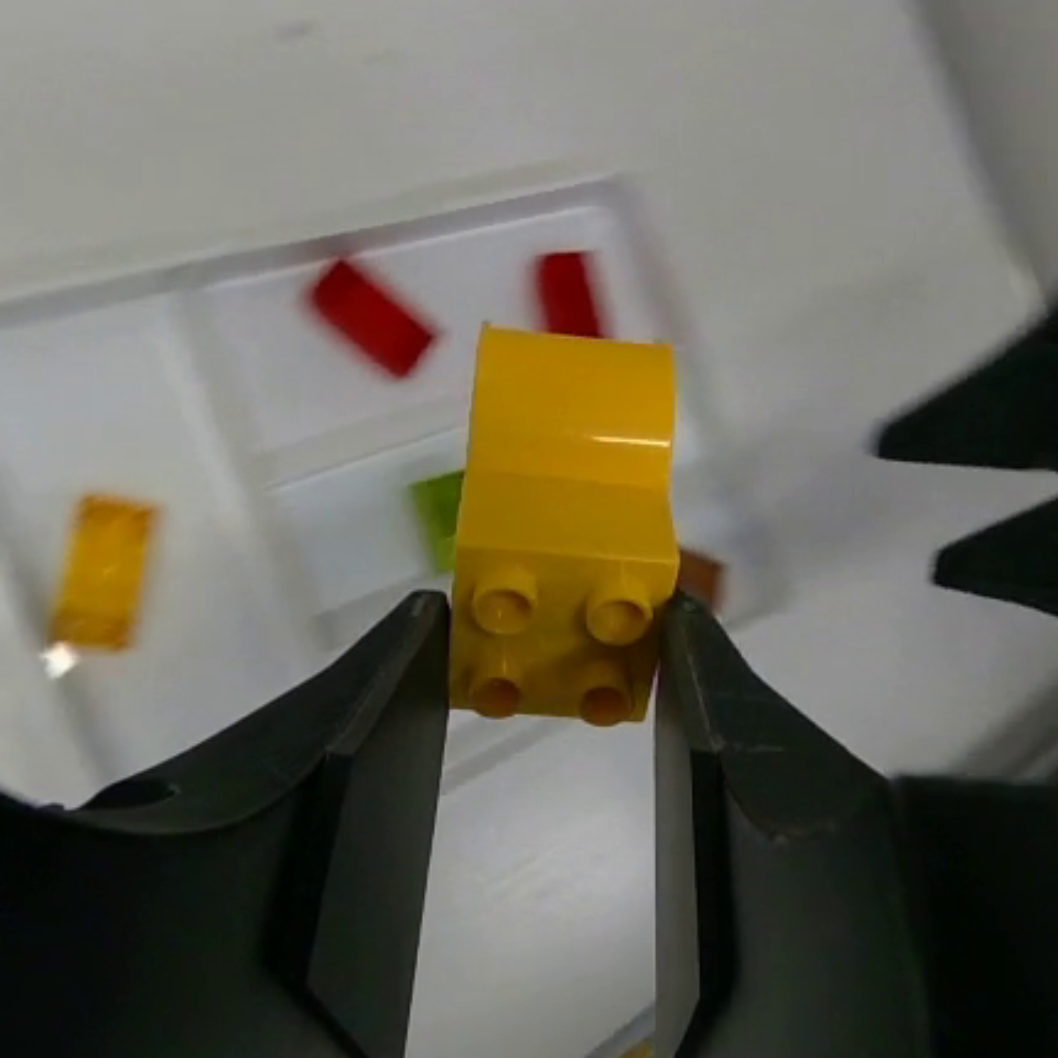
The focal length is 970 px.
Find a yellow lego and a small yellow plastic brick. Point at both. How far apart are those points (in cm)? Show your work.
Yellow lego: pixel (565, 543), depth: about 13.8 cm
Small yellow plastic brick: pixel (114, 526), depth: about 41.8 cm
Offset across the image: about 19.9 cm
Depth offset = 41.8 - 13.8 = 28.0 cm
Straight-line distance = sqrt(offset across the image^2 + depth offset^2) = sqrt(19.9^2 + 28.0^2) = 34.4 cm
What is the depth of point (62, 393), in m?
0.420
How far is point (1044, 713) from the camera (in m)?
0.741
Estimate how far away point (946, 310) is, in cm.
75.9
